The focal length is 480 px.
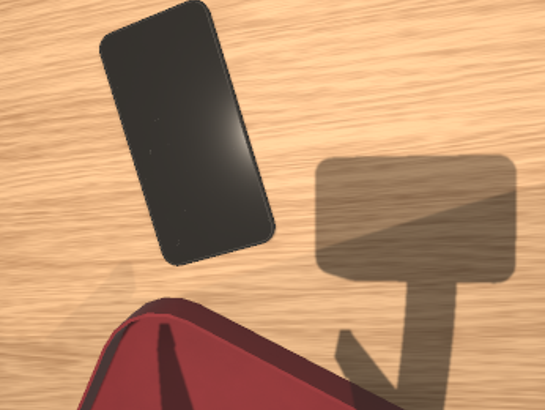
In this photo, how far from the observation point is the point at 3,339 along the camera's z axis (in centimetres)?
32.6

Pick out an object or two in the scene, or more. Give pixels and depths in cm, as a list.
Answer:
- phone (186,134): 29.3 cm

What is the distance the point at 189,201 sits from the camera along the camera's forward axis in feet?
0.975

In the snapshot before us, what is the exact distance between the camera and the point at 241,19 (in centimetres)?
29.1

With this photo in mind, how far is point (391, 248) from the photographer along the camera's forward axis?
0.986 ft

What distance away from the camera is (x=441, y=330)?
304 mm

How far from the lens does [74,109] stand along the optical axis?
30.4 centimetres

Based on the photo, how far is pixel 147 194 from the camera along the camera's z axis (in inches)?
11.76
